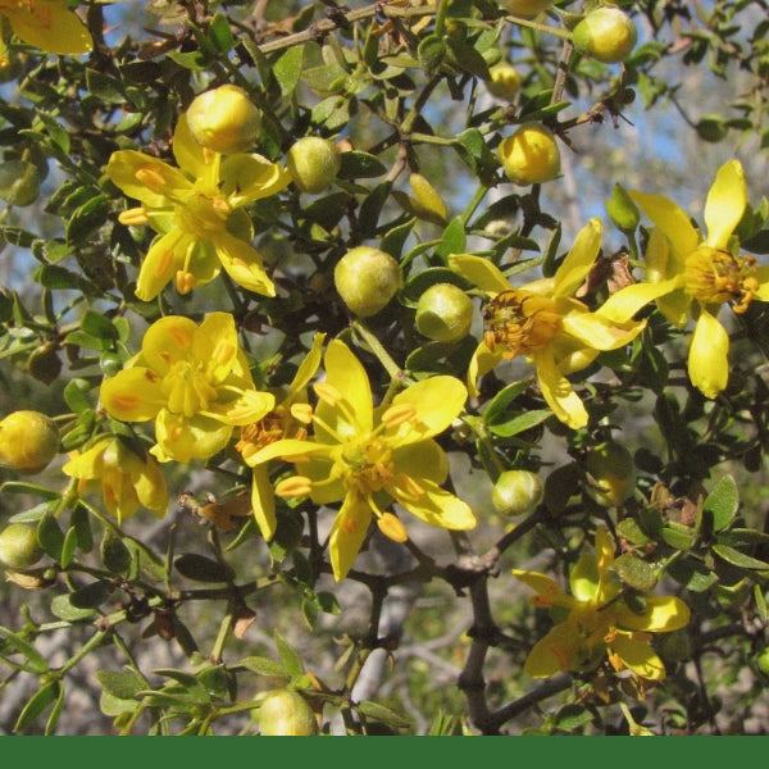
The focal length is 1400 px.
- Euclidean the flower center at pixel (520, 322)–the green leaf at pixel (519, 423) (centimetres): 1
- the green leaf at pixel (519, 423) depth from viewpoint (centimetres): 13
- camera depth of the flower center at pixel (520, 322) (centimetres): 14
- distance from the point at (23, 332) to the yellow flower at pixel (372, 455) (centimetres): 5
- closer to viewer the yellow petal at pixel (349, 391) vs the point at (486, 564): yellow petal at pixel (349, 391)
